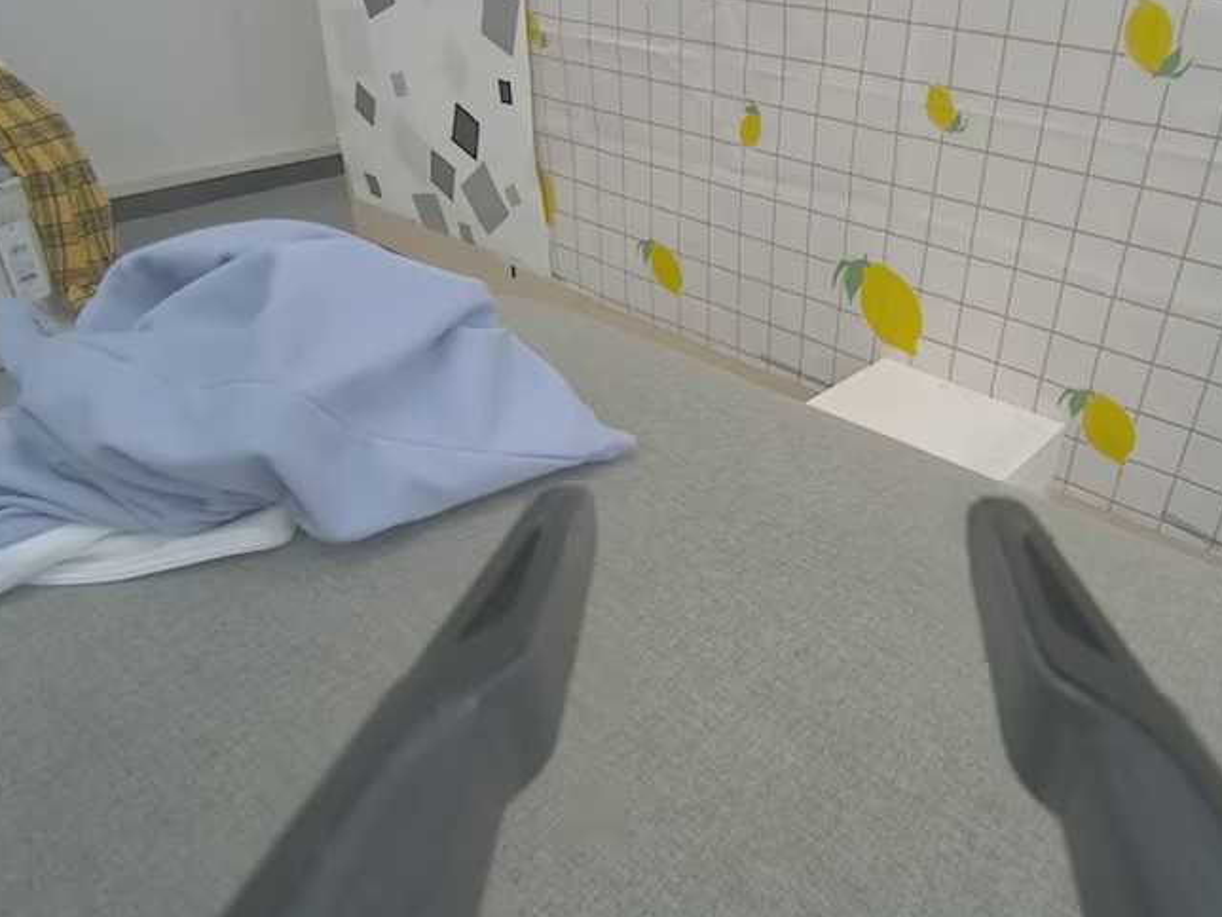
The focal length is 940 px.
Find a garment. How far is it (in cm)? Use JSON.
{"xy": [215, 409], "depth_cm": 32.3}
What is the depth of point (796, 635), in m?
0.331
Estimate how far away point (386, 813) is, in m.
0.071
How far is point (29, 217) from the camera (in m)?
1.263
